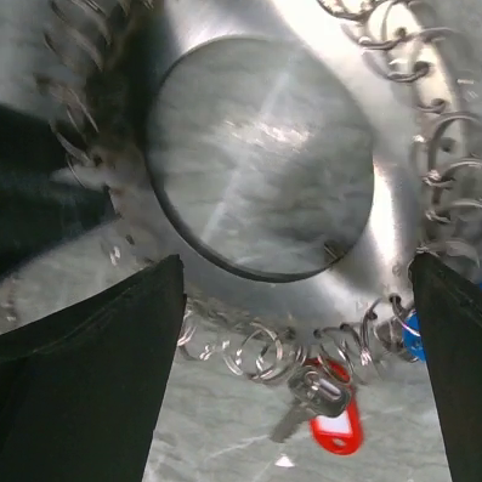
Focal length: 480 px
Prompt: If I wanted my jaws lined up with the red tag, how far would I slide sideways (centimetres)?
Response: Right by 1.7 cm.

